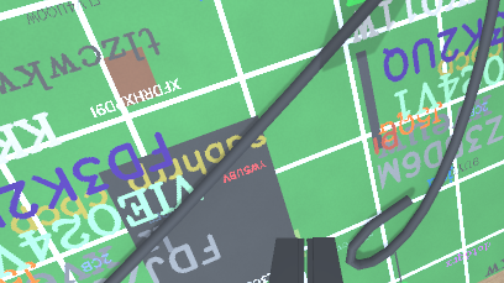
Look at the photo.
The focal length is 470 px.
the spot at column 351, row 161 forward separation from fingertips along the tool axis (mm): 58
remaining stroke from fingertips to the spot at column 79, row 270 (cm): 2.0
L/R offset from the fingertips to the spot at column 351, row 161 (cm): 1.9 to the right
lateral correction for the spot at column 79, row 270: left
